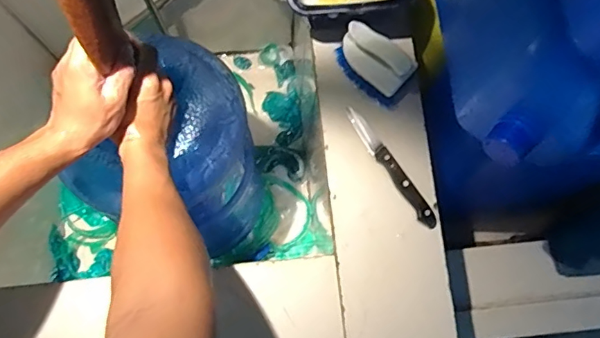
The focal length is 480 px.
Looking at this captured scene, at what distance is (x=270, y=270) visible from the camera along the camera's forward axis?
58.5 cm

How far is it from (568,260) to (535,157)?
403 mm

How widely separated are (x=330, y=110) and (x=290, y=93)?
41.2cm

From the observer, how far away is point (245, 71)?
3.436 ft

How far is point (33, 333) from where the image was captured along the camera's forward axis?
22.11 inches

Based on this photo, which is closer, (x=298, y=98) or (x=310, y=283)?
(x=310, y=283)

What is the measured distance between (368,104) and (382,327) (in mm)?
279

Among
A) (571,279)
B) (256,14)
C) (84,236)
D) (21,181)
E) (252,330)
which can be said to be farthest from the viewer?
(256,14)

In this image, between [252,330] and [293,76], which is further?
[293,76]

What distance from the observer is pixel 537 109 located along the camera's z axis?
43.2 cm

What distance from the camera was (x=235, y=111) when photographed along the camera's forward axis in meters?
0.63

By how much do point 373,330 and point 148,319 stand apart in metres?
0.32

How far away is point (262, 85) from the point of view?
103.8 centimetres

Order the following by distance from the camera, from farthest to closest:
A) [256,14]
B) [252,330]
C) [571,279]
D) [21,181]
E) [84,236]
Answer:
[256,14] > [84,236] > [571,279] > [252,330] > [21,181]

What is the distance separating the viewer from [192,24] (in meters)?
1.05

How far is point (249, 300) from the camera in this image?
577mm

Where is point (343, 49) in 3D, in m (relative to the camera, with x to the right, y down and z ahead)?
(0.056, -0.156, 0.636)

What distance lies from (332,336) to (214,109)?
31.5cm

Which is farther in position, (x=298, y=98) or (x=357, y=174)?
(x=298, y=98)

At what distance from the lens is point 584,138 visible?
426 mm

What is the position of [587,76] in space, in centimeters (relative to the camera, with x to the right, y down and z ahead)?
(23.9, -7.7, 40.7)

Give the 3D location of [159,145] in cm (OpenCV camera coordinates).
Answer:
(-15.2, -2.6, 52.1)

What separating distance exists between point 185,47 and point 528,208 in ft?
2.27
